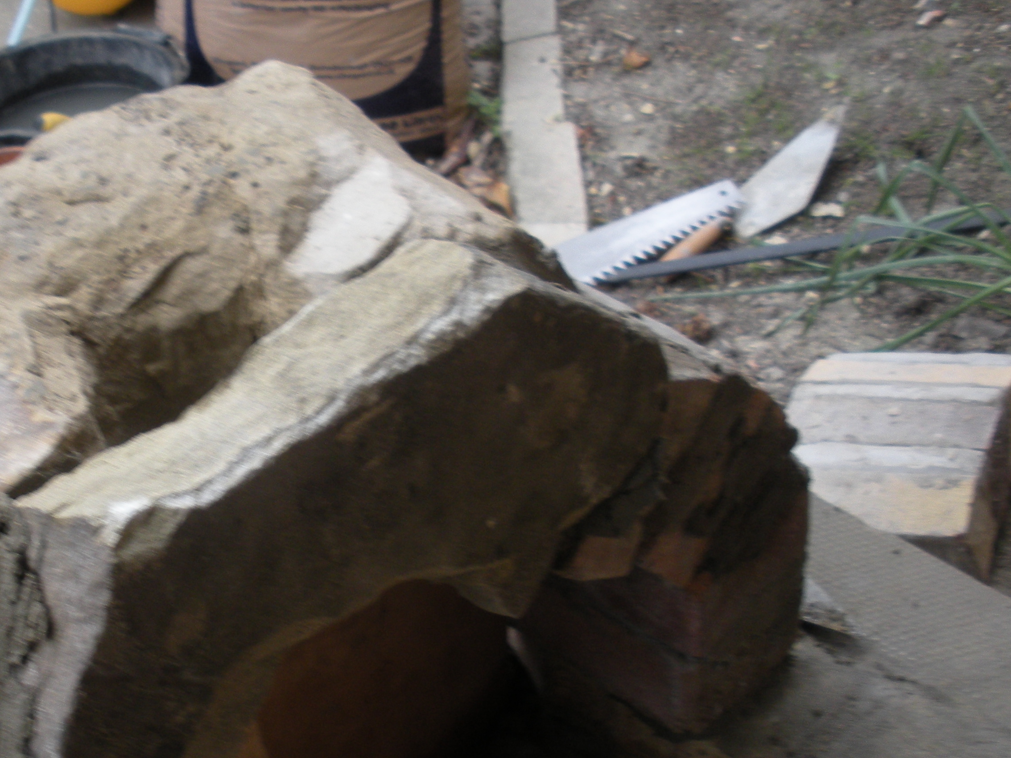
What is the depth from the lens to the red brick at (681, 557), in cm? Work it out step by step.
Edge pixels: (765, 392), (613, 699)
True span across the line of sight ~ 23.3 cm
Span in pixels = sqrt((765 - 613)**2 + (699 - 392)**2) = 343 px
Focal length ~ 1690 px
Distance from the camera = focal length * true span / span in pixels = 1690 * 23.3 / 343 = 114.8 cm
